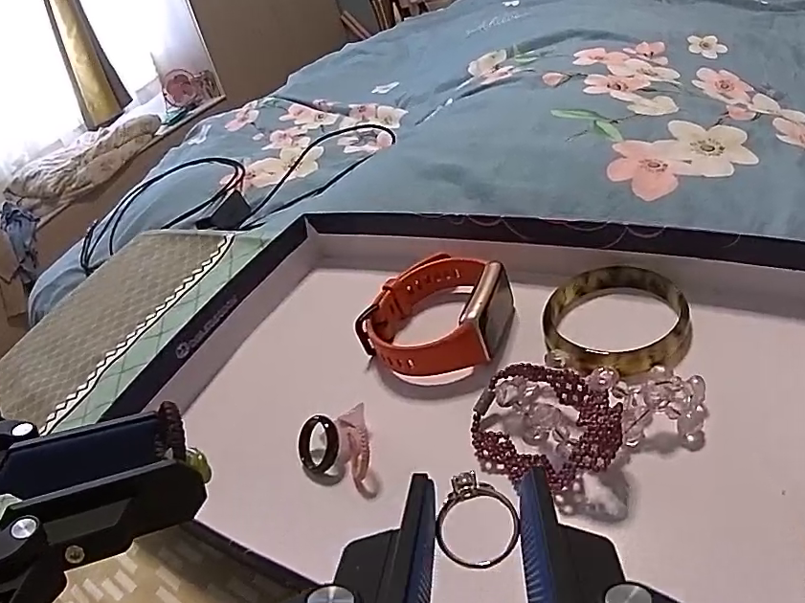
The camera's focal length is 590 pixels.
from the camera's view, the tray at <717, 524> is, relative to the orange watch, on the right.
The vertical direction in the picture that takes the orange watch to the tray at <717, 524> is down.
